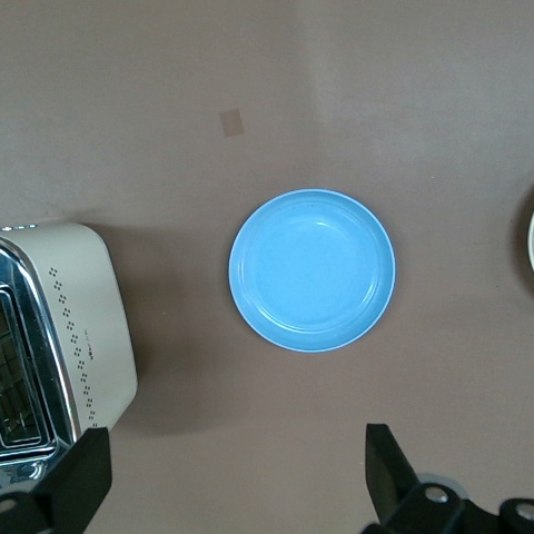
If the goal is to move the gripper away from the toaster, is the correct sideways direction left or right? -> right
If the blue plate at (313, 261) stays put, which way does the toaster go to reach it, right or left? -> right
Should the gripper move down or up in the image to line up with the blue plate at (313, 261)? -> up
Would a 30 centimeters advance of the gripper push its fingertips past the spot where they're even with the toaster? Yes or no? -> Yes
